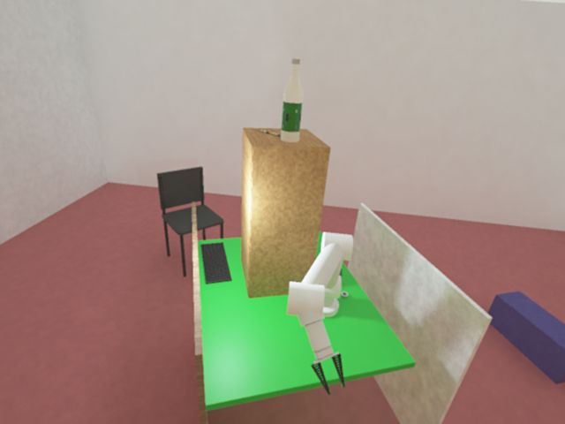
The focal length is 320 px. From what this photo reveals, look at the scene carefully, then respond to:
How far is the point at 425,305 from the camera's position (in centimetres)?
154.1

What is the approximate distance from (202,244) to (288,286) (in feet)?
2.043

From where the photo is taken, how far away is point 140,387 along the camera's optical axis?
188.8cm

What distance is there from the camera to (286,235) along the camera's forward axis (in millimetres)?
1375

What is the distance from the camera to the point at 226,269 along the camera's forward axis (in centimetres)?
164.6

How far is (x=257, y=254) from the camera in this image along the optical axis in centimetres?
138.7

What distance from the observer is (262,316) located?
4.567 ft

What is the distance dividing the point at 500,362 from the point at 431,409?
1067 millimetres

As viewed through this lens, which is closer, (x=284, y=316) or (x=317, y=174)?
(x=317, y=174)

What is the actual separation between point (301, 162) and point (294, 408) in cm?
146.1

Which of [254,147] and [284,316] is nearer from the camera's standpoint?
[254,147]

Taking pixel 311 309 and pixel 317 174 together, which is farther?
pixel 317 174

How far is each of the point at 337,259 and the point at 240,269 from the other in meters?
0.701

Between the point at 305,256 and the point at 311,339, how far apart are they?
1.758 feet

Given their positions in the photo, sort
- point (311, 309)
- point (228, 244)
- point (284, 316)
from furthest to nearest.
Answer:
point (228, 244), point (284, 316), point (311, 309)

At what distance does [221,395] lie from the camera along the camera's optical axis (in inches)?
41.77

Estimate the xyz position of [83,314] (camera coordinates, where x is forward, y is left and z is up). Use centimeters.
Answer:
(235.7, 148.4, -76.7)

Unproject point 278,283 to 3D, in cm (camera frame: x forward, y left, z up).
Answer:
(148.5, 1.9, -33.4)

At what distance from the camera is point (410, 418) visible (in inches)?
67.38

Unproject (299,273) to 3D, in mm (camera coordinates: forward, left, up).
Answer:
(1486, -81, -288)

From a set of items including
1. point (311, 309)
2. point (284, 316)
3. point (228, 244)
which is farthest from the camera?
point (228, 244)

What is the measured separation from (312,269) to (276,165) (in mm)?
423

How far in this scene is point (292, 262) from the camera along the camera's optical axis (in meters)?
1.449
